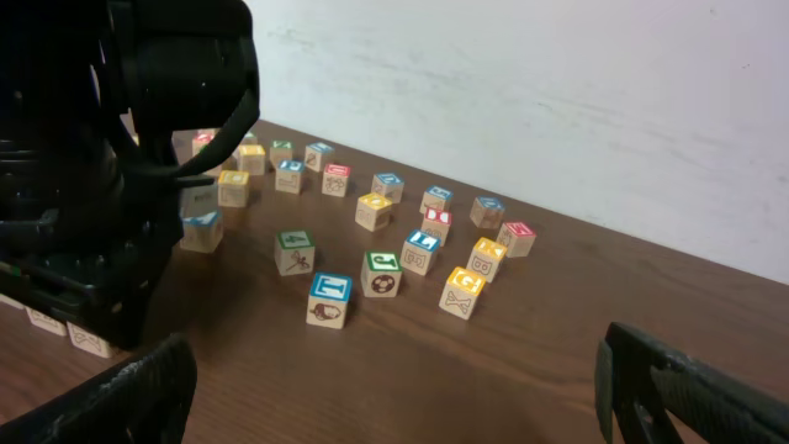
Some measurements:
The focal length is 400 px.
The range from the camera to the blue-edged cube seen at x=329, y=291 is 12.4 in.
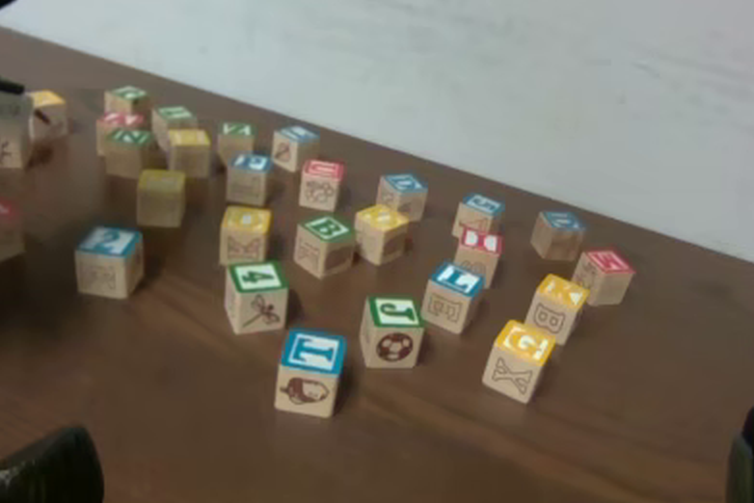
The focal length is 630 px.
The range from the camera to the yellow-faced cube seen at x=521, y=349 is 14.1 in.
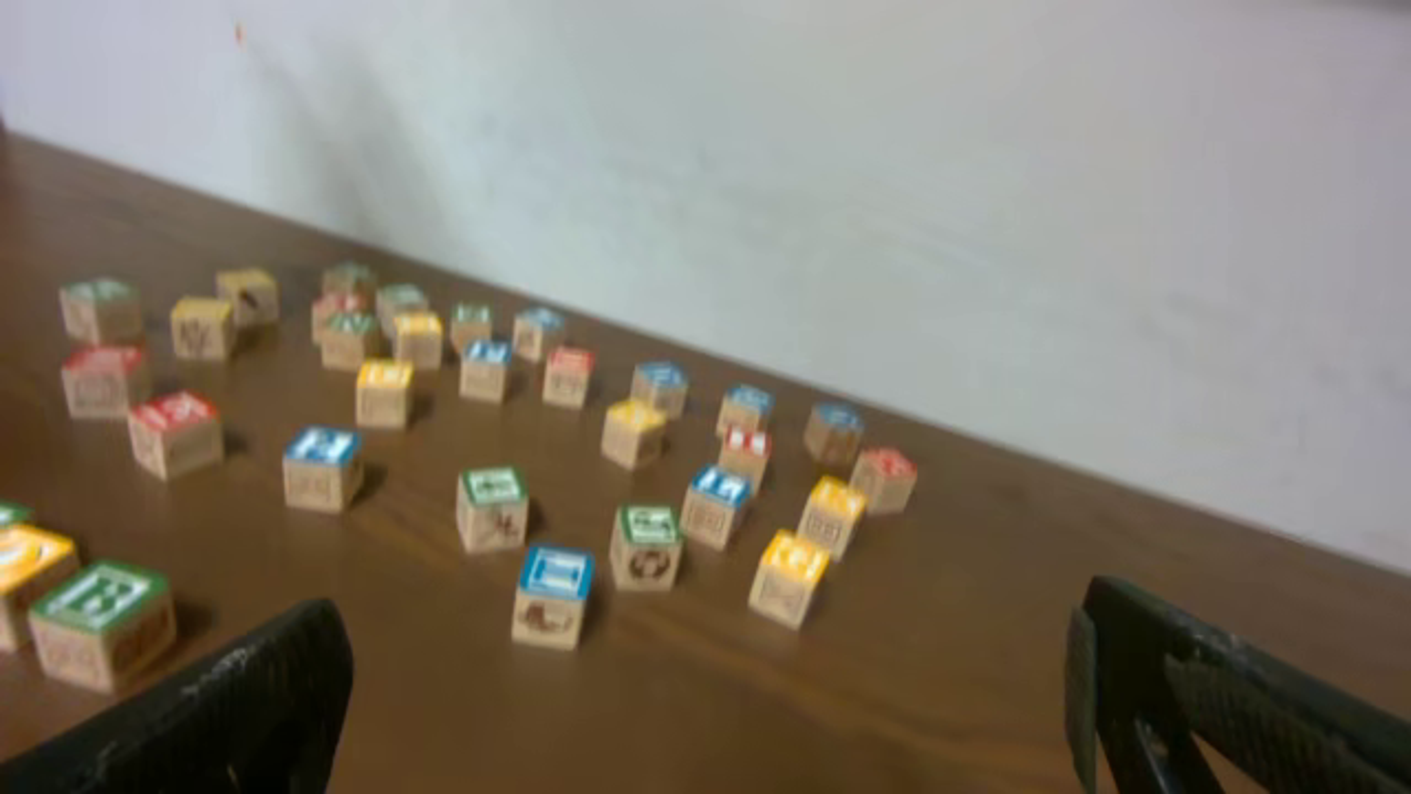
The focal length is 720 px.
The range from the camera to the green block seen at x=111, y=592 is 10.5 in.
